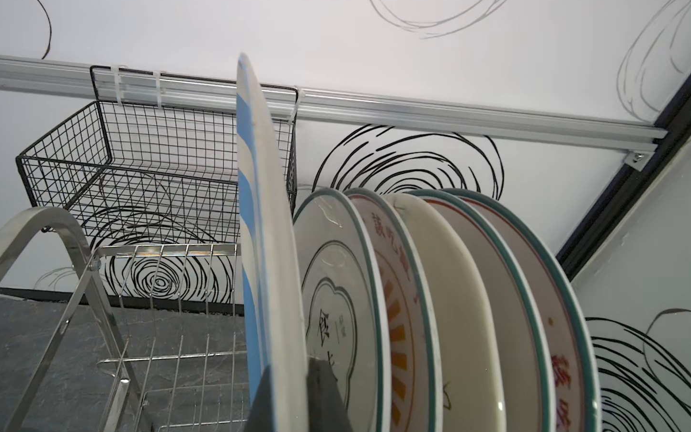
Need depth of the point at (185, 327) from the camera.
57.7 cm
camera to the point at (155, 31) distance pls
36.1 cm
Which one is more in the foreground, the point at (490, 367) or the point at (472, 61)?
the point at (490, 367)
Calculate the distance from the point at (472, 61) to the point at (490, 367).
40.1 cm
